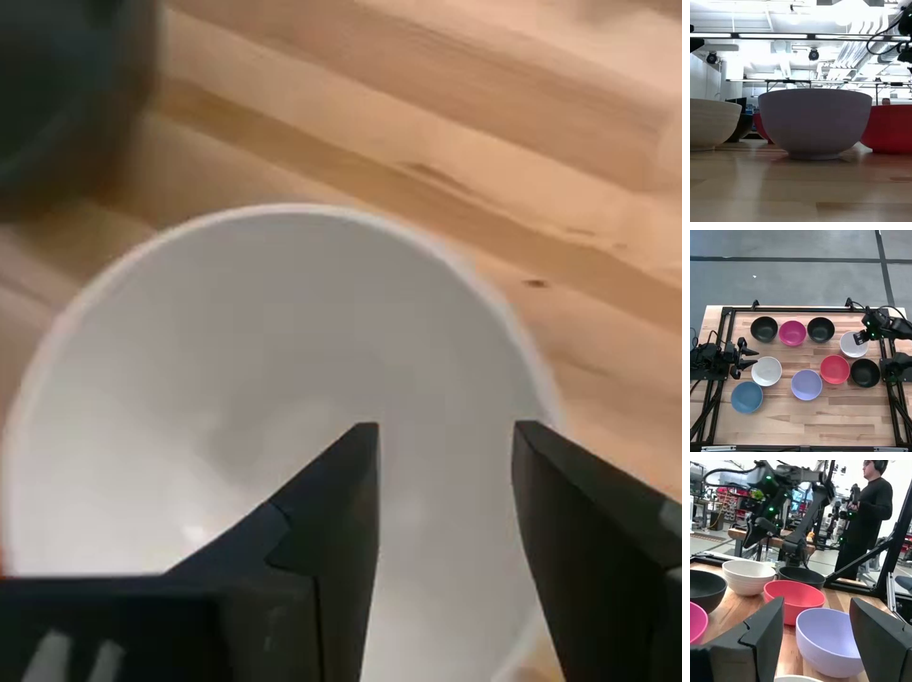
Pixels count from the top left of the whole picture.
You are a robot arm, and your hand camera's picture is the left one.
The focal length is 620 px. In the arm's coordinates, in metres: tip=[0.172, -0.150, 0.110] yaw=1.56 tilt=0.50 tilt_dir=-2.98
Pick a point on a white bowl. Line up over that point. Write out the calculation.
White bowl: pixel (275, 408)
Spot straight below the gripper: (454, 435)
Error right in the picture ≈ -0.066 m
Error up in the picture ≈ 0.009 m
Picture right, in the arm's axes = (cos(yaw), sin(yaw)) = (cos(1.56), sin(1.56)) = (0.011, 1.000)
Picture up, in the arm's axes = (-sin(yaw), cos(yaw)) = (-1.000, 0.011)
Move = error right × picture right + error up × picture up = -0.066 × (0.011, 1.000) + 0.009 × (-1.000, 0.011) = (-0.010, -0.066) m
New position = tip + move = (0.172, -0.150) + (-0.010, -0.066) = (0.162, -0.216) m
Length of the move = √((-0.010)² + (-0.066)²) = 0.067 m
Lined up already (within 0.02 m)? 0.067 ≥ 0.02, so no
